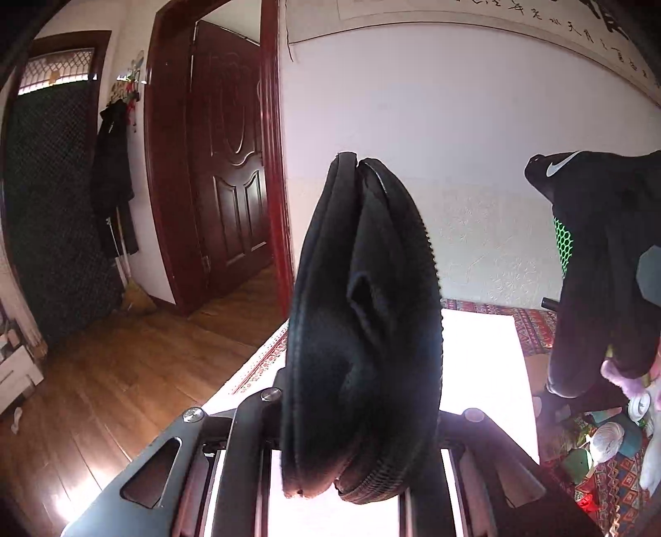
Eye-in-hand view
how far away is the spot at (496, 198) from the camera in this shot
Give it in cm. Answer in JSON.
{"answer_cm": 53.3}
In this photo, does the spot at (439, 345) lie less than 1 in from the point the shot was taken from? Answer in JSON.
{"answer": false}
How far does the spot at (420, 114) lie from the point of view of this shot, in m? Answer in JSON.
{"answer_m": 0.524}
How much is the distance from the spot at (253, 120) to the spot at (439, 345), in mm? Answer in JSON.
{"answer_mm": 2017}
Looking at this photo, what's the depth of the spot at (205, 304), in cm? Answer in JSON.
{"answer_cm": 155.7}
